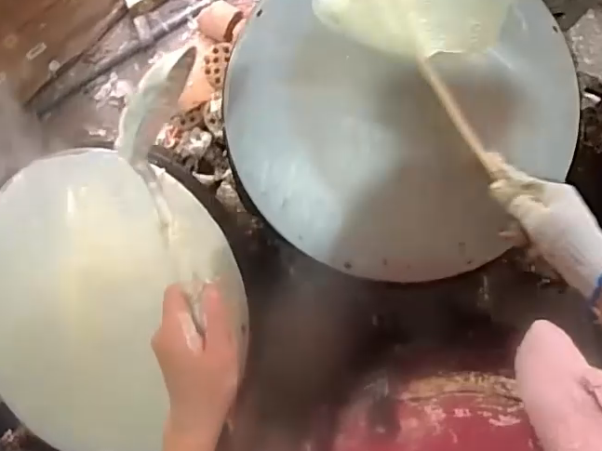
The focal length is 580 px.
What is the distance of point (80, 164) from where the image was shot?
0.633 metres

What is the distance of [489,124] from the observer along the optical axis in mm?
587

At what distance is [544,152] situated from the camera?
56.6 cm

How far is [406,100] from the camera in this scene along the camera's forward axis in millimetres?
599

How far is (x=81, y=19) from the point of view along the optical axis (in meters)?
1.368

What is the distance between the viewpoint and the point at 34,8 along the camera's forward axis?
128.2 centimetres

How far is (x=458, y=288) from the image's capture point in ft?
4.349

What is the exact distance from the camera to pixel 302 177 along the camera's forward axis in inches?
24.03

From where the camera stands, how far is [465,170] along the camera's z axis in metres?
0.622
